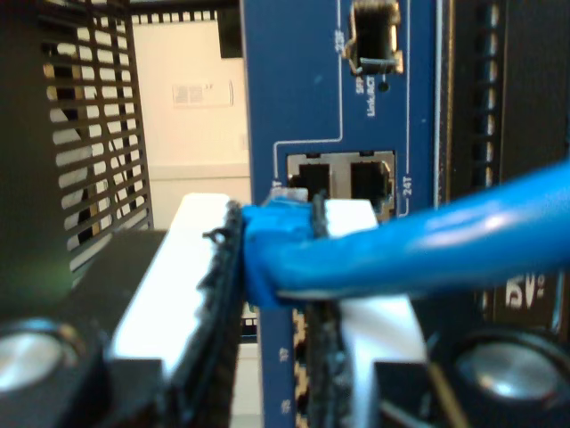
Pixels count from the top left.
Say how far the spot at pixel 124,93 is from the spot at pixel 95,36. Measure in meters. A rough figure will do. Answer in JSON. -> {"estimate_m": 0.06}
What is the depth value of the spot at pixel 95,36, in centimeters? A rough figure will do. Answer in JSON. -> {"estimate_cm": 40}
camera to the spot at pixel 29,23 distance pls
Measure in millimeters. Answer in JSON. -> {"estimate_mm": 312}
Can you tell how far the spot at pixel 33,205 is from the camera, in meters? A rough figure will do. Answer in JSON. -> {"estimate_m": 0.31}
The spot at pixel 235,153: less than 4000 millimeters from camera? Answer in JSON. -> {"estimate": true}
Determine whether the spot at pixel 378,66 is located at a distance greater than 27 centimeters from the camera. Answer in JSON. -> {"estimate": false}
